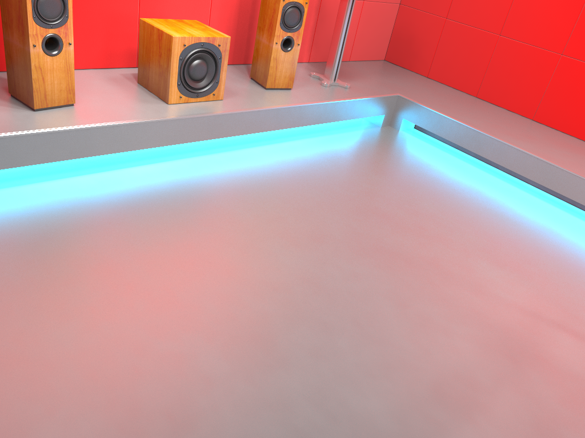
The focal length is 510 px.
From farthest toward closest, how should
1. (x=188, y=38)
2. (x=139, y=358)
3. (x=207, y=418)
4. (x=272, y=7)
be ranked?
(x=272, y=7) > (x=188, y=38) > (x=139, y=358) > (x=207, y=418)

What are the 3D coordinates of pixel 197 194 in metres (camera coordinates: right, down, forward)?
(-0.46, -0.12, 2.46)

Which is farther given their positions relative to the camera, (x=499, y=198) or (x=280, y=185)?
(x=499, y=198)

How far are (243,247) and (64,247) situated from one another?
2.28 ft

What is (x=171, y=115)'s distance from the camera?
2596mm

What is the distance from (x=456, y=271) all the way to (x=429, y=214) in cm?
52

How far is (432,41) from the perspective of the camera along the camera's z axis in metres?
4.36

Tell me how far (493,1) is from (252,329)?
11.3ft

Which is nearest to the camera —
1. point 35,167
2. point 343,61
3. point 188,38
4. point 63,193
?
point 63,193

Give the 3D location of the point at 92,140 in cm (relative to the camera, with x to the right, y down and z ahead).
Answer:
(-92, -36, 233)

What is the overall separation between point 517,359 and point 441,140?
89.8 inches

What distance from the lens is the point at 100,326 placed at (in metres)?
1.62

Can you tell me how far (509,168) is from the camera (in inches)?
130

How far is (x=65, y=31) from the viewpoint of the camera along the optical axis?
2.26 m

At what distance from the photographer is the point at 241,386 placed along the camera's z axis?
1526 mm

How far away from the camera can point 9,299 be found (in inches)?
64.8

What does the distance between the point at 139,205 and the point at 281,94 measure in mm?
1371

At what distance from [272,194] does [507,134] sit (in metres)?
1.83

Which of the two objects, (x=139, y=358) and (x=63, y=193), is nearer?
(x=139, y=358)

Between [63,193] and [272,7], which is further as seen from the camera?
[272,7]

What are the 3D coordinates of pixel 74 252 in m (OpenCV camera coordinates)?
(-0.82, 0.13, 1.91)

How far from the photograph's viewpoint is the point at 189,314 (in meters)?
1.75

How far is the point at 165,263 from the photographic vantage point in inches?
77.2
